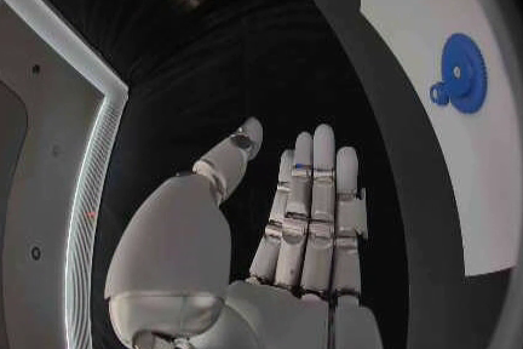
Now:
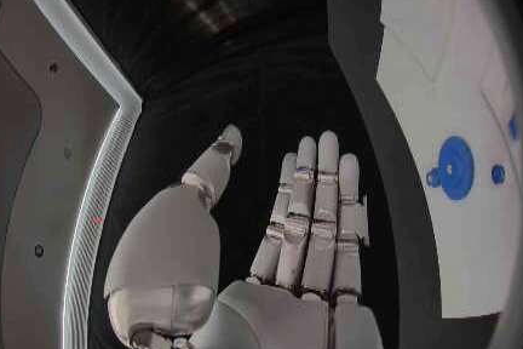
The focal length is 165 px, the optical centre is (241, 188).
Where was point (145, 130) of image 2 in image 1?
[132, 116]
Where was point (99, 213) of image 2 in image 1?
[93, 207]
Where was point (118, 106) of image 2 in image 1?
[103, 95]
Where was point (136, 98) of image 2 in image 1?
[121, 85]
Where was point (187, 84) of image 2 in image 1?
[171, 63]
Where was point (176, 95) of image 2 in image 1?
[160, 76]
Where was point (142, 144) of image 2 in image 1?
[130, 131]
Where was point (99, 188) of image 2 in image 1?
[91, 181]
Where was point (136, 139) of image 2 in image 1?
[124, 127]
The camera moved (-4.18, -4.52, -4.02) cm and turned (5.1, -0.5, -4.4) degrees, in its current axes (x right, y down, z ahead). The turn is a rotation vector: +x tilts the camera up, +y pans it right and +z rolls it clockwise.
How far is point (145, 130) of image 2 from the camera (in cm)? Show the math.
Match in image 1: (132, 116)
Lens distortion: too large to triangulate
Depth by eye ≈ 123.2 cm
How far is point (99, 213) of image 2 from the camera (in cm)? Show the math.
Match in image 1: (93, 207)
Lens distortion: too large to triangulate
Depth by eye ≈ 107.5 cm
